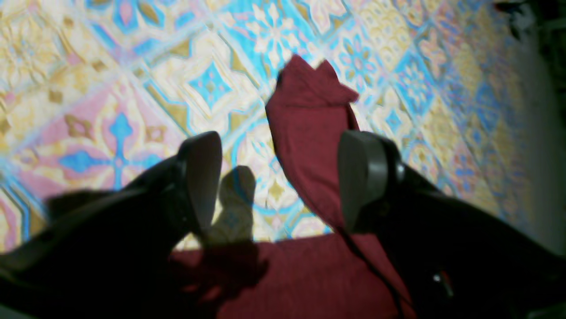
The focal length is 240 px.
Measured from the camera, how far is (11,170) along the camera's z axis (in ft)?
0.453

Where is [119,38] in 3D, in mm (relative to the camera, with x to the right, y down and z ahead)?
(-121, -89, 172)

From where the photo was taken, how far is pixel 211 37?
20.8 centimetres

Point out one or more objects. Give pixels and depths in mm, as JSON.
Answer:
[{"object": "sleeve", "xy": [309, 124], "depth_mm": 254}, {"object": "table", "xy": [110, 88], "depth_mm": 167}]

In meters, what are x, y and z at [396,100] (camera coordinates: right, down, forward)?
(0.156, -0.087, 0.339)

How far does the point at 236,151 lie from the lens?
0.693 feet

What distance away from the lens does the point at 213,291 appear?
0.184 meters

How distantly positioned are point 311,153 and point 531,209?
0.656m

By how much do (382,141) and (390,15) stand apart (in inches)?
14.42

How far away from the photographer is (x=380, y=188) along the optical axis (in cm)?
7.5

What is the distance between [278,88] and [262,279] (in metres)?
0.176

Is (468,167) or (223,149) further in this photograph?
(468,167)

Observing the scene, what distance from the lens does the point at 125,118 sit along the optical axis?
170 millimetres

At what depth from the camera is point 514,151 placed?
0.547m

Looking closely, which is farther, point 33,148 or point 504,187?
point 504,187

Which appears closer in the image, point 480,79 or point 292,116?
point 292,116

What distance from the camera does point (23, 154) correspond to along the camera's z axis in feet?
0.464

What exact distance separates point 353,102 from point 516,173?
0.522 meters
